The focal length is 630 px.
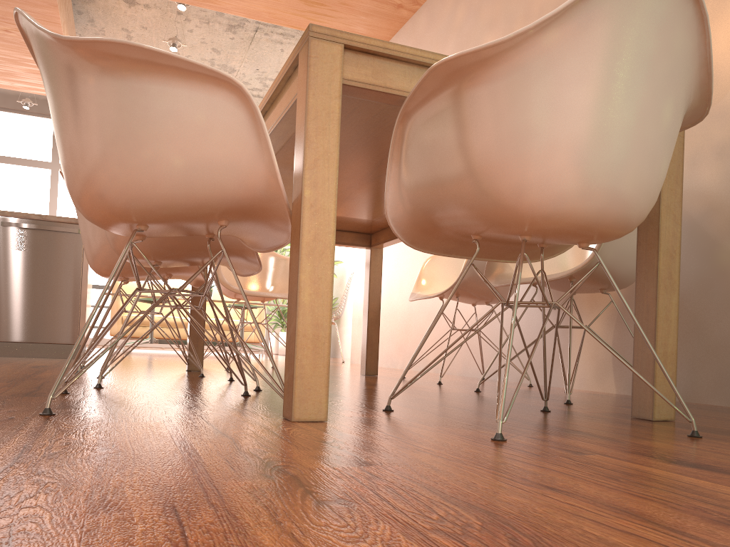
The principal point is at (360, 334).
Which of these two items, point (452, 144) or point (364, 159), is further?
point (364, 159)

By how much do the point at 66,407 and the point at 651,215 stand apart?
150 centimetres

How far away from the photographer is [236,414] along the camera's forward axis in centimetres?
136

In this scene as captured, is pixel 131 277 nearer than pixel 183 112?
No

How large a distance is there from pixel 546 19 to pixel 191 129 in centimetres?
71

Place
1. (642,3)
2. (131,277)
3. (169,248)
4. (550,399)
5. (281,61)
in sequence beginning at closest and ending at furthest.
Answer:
(642,3) < (169,248) < (550,399) < (131,277) < (281,61)

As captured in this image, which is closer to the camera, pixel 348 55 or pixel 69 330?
pixel 348 55

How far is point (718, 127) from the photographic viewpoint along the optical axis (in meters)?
2.35

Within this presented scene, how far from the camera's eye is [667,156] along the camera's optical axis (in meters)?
1.30

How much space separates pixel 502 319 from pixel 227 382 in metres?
1.31

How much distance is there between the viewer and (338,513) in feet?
1.93

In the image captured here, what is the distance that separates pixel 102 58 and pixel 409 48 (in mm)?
630

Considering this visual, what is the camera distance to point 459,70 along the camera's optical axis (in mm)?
1221

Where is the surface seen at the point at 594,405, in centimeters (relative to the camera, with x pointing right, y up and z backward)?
(76, -23, -204)

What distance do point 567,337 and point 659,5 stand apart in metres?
2.08

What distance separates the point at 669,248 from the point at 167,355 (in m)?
5.14

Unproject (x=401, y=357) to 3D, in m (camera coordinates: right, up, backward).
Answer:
(0.31, -0.18, -4.87)

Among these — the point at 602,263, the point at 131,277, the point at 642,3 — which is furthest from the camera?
the point at 131,277

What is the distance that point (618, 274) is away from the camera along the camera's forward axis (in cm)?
224

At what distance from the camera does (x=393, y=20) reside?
5053 millimetres

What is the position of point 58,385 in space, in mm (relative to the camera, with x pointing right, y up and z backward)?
(-589, -100, -1225)

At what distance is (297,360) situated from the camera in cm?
127

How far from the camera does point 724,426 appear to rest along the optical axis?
5.11 ft
